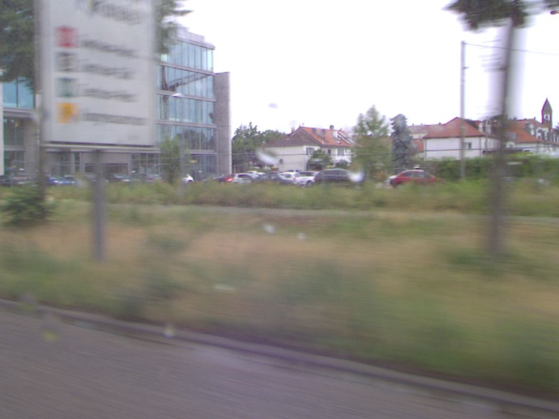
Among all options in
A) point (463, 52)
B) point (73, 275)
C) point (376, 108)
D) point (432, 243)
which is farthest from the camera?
point (376, 108)

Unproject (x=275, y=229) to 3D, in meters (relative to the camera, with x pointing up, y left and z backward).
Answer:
(-0.44, 0.11, -12.84)

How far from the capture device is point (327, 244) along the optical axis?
10.5 m

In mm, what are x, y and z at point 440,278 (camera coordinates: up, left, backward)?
(-879, -2160, -7710)

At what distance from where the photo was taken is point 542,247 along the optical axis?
31.8 ft

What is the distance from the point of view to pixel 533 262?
8161 millimetres

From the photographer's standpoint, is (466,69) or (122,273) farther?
(466,69)

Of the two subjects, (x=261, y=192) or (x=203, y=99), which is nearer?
(x=261, y=192)

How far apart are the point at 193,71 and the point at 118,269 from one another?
6657cm

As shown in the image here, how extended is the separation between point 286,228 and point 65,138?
6.49m

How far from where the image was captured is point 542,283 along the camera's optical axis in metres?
7.46

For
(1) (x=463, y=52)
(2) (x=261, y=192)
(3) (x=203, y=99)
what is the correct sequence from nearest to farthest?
1. (2) (x=261, y=192)
2. (1) (x=463, y=52)
3. (3) (x=203, y=99)

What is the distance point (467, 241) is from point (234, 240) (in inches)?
165

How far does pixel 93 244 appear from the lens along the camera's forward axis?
9877mm

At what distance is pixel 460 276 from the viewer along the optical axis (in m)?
7.23

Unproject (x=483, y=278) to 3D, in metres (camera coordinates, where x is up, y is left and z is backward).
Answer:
(-0.87, -2.68, -7.59)

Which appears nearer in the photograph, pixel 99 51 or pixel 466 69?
pixel 99 51

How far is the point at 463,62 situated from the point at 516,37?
27178 millimetres

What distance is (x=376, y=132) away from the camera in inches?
1479

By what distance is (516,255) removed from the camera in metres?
8.05

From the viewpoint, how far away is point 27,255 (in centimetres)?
816

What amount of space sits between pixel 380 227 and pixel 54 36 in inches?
295

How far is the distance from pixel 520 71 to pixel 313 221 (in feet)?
21.1
